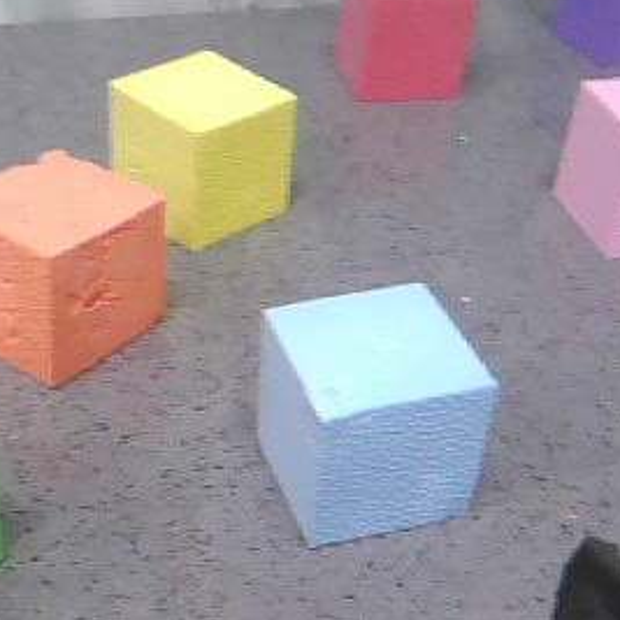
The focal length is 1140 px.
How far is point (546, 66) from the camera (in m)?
0.692
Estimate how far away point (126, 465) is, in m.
0.411
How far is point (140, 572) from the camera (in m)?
0.373
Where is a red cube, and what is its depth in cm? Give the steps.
Pixel: (407, 19)
Opposite edges: (340, 26), (472, 26)
Apparent size = 472 - 340 = 132 px
Actual size ≈ 7.5 cm
Distance from the camera = focal length · actual size / apparent size = 1140 · 7.5 / 132 = 64.8 cm
